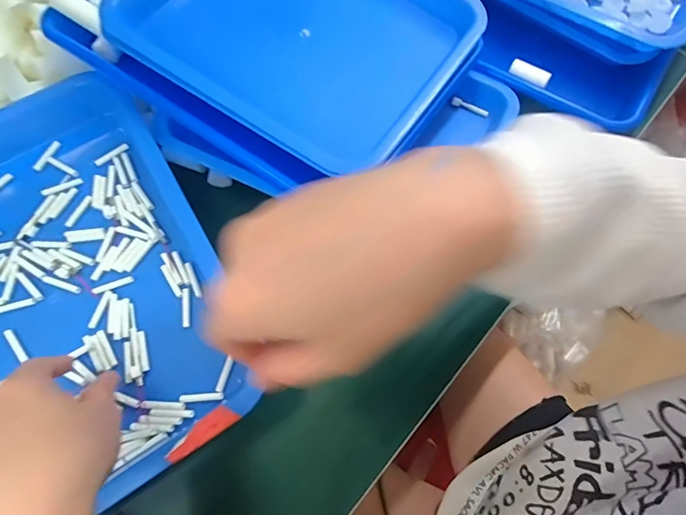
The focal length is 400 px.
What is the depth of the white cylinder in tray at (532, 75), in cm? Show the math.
Endpoints: (510, 65), (549, 82)
Real size ≈ 4.3 cm
Size in the image = √((549 - 510)² + (82 - 65)²) = 43 px
Distance = focal length · real size / size in the image = 400 · 4.3 / 43 = 40.0 cm
